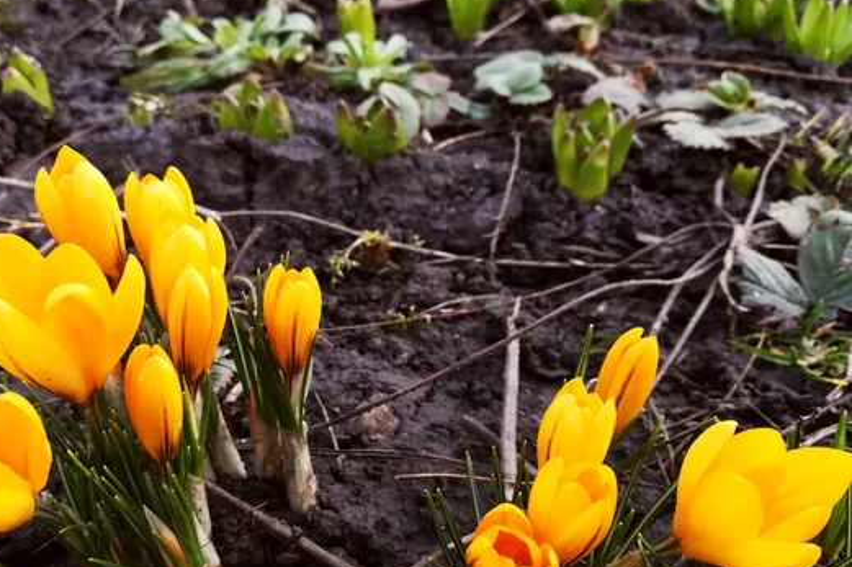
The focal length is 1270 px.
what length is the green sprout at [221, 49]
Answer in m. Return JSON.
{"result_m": 0.111}
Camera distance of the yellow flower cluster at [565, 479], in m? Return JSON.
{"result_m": 0.316}
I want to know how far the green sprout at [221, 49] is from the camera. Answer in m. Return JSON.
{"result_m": 0.713}
